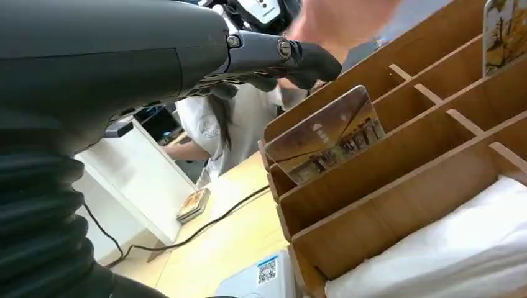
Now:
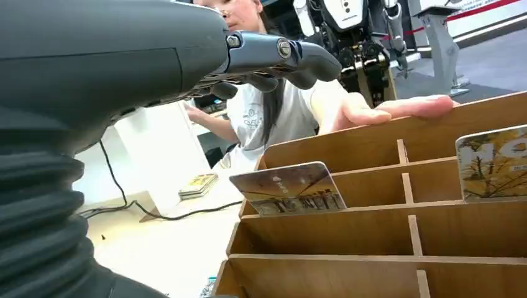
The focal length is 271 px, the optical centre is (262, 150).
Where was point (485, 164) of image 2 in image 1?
[506, 25]
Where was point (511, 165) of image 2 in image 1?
[523, 18]
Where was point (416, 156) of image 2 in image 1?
[415, 68]
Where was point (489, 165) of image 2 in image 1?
[508, 24]
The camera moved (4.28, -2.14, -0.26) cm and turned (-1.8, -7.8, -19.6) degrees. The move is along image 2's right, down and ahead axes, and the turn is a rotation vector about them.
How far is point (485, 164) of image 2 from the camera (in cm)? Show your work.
In image 1: (506, 25)
Lens distortion: small
With the camera's turn undone = (506, 25) rotated by (1.8, 7.8, 19.6) degrees = (623, 106)
Disparity in x = 623 − 485 = 138 px
Pixels from centre = 623 − 262 = 361 px
Depth = (focal length × move right − pixels from centre × move ahead) / disparity = (271 × 4.28 − 361 × (-0.26)) / 138 = (1159.88 − (-93.86)) / 138 = 1253.74 / 138 = 9.1 cm
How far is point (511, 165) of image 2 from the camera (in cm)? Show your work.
In image 1: (523, 18)
Lens distortion: small
With the camera's turn undone = (523, 18) rotated by (1.8, 7.8, 19.6) degrees = (648, 104)
Disparity in x = 648 − 511 = 137 px
Pixels from centre = 648 − 262 = 386 px
Depth = (focal length × move right − pixels from centre × move ahead) / disparity = (271 × 4.28 − 386 × (-0.26)) / 137 = (1159.88 − (-100.36)) / 137 = 1260.24 / 137 = 9.2 cm
